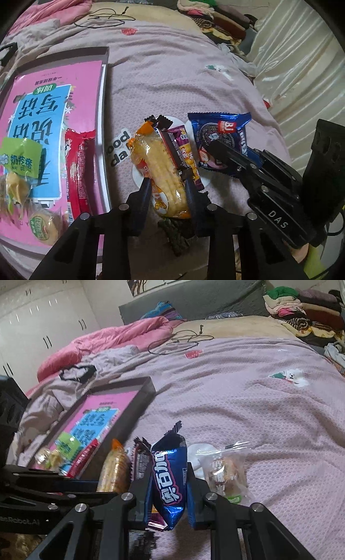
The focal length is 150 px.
Q: distance from point (229,479) to the pink bedspread at (271,415)?
A: Estimated: 4.1 inches.
Q: Can you estimate how far point (140,386) is from point (213,361)?
A: My estimate is 7.1 inches.
Q: From the camera's point of view, is the pink bedspread at (271,415) or point (196,517) farther away?
A: The pink bedspread at (271,415) lies farther out.
Q: What's the 3D distance point (196,517) to point (271,428)?
A: Approximately 5.6 inches.
Q: Is it point (213,361) or point (140,299) that's farther from the camera?
A: My answer is point (140,299).
Q: Does point (219,305) appear closer to the camera than point (140,386) in this picture? Yes or no?
A: no
